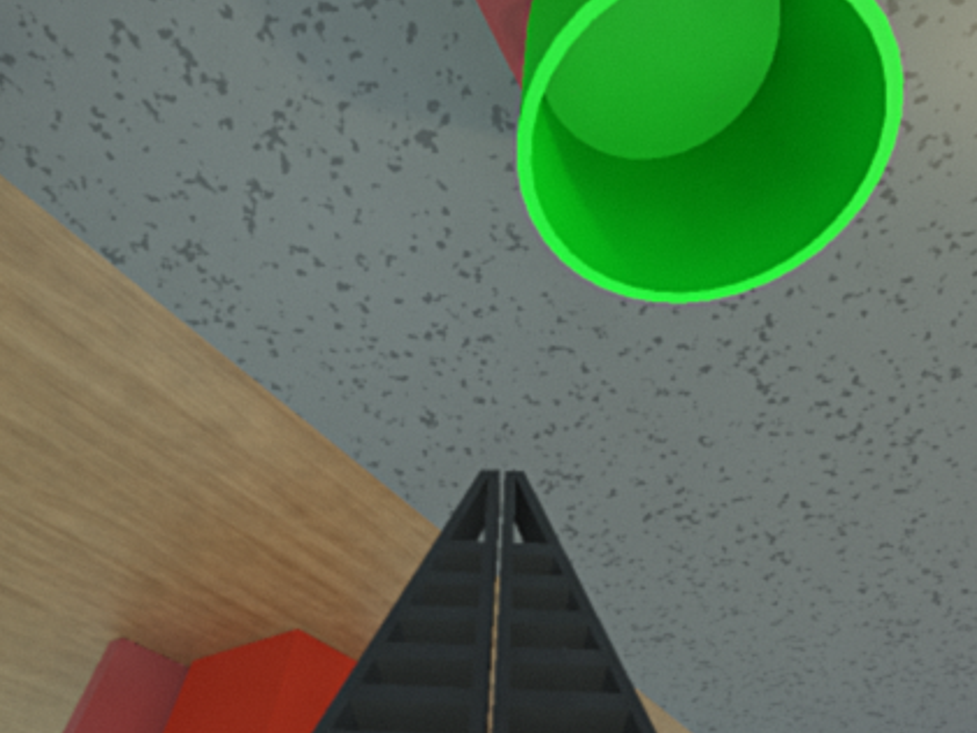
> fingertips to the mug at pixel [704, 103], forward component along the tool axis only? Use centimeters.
Still 14.1 centimeters.
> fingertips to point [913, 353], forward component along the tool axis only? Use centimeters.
Still 14.9 centimeters.
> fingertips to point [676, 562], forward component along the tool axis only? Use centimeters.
Still 15.6 centimeters.
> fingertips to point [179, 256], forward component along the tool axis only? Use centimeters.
Still 15.1 centimeters.
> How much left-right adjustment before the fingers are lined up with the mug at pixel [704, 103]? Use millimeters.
About 61 millimeters right, I think.
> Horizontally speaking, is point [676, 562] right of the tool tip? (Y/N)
Y.
